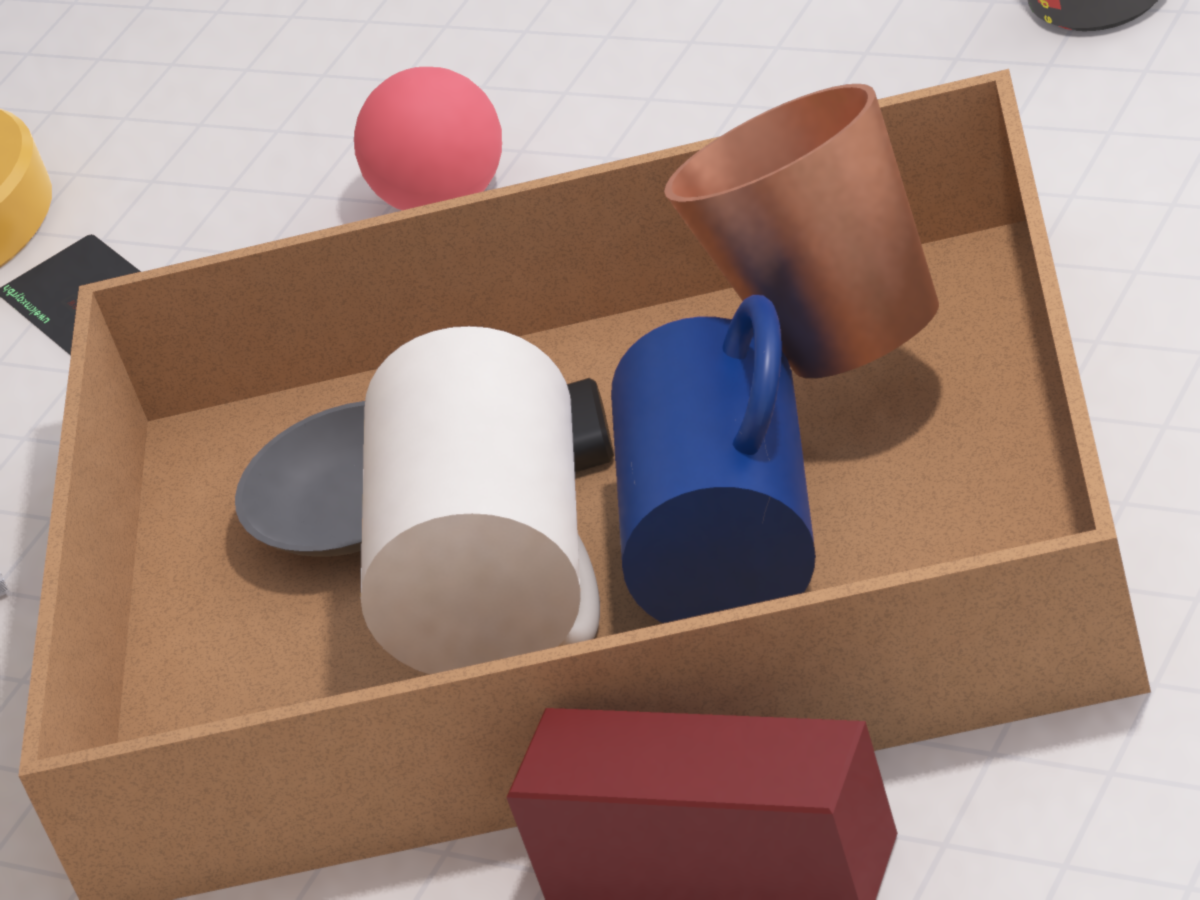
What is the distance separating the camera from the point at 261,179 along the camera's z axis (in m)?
1.728

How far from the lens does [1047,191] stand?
5.135 feet

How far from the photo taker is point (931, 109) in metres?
1.512

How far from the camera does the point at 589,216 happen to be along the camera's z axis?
5.048ft

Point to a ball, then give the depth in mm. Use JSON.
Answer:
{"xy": [427, 138], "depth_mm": 1621}

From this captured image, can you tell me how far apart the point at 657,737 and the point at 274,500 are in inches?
11.53

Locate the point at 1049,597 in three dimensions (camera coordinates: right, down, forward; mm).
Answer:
(157, 52, 1290)

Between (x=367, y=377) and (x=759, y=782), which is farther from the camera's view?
(x=367, y=377)

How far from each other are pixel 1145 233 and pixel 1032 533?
18.8 cm

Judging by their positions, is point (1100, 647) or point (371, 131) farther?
point (371, 131)

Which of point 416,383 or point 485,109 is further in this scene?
point 485,109

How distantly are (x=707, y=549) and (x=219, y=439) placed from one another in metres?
0.290

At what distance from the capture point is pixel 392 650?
1353mm

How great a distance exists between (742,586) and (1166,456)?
0.572ft

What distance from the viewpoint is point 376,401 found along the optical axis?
4.585 feet

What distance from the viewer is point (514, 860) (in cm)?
133.6

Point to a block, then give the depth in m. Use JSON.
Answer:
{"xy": [702, 807], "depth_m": 1.249}

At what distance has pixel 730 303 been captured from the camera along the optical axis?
5.105 feet

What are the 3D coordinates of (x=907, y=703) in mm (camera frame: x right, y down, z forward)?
(110, 91, 1318)
